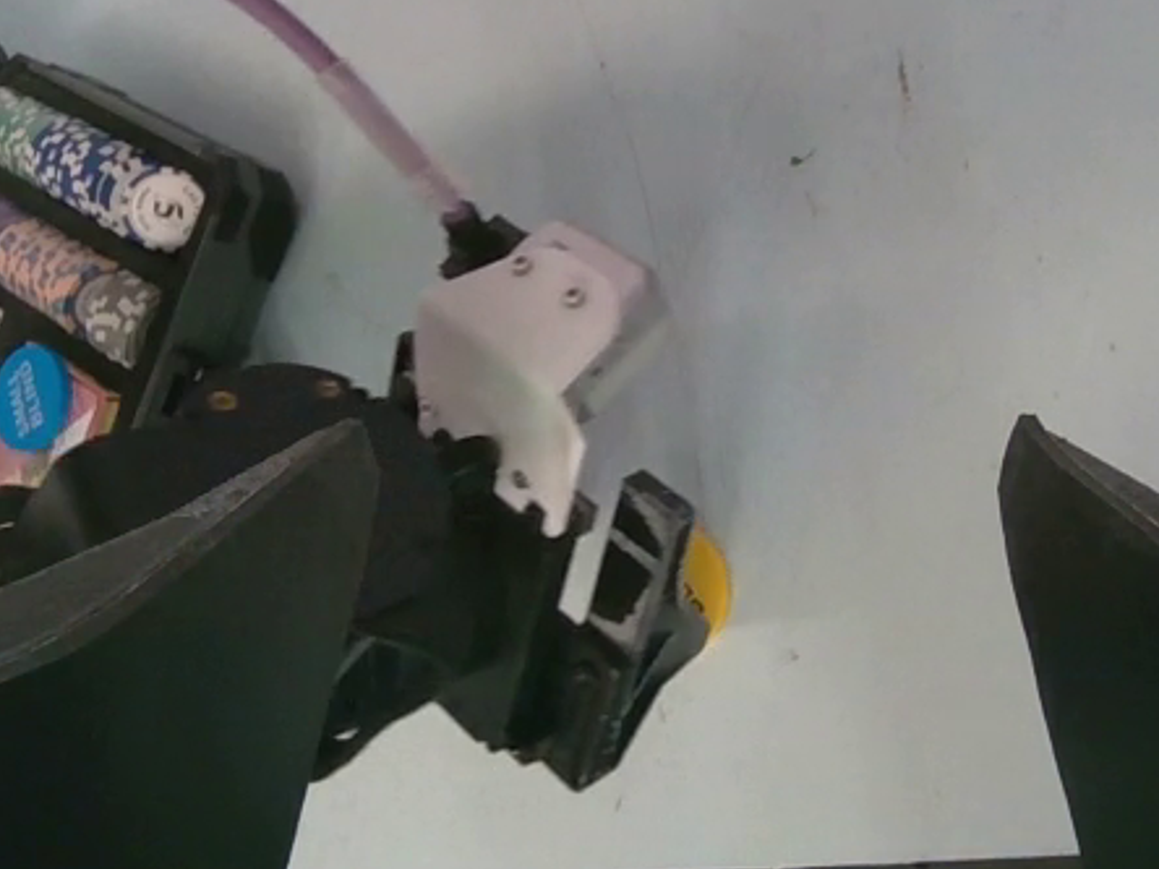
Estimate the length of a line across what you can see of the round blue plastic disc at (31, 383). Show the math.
Physical span ≈ 4.9 cm
Endpoints: (31, 345), (31, 450)
Apparent span = 450 − 345 = 105 px
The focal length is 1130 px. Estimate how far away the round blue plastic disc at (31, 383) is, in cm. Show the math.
Depth = focal length × physical span ÷ apparent span = 1130 × 4.9 ÷ 105 = 52.7 cm
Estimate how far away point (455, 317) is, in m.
0.288
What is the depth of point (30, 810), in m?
0.072
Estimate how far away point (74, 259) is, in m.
0.524
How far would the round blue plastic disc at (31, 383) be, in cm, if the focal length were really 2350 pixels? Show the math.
Depth = focal length × physical span ÷ apparent span = 2350 × 4.9 ÷ 105 = 109.7 cm
